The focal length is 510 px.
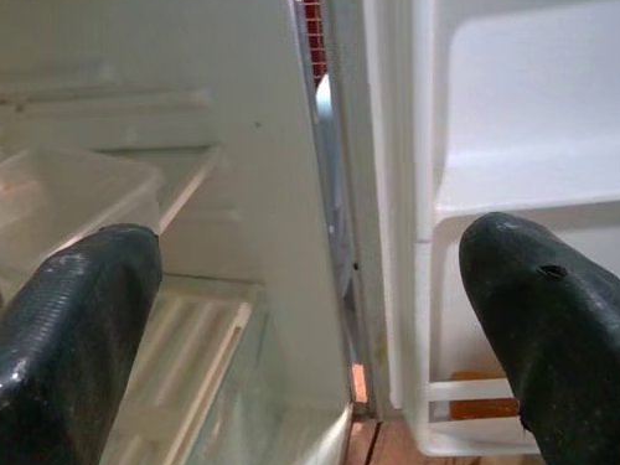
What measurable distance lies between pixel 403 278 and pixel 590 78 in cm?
20.9

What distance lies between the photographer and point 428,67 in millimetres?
308

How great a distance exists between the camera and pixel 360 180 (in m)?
0.444

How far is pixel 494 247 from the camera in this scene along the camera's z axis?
0.090 metres

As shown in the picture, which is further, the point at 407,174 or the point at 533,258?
the point at 407,174

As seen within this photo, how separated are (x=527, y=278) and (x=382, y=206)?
34.1 cm

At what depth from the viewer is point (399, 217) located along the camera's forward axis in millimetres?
406

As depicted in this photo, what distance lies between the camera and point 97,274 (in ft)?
0.234

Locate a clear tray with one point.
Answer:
(42, 191)

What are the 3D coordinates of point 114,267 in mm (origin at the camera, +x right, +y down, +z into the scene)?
(-30, 5, 76)

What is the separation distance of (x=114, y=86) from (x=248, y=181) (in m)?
0.145

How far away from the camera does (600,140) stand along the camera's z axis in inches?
16.02

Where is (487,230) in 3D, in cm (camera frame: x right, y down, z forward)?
(3.3, -0.1, 9.5)

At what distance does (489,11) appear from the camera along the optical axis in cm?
35.7

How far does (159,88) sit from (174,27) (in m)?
0.057

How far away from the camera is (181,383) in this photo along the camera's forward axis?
1.544 ft

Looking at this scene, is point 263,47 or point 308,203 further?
point 308,203

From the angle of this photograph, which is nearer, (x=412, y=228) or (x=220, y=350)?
(x=412, y=228)
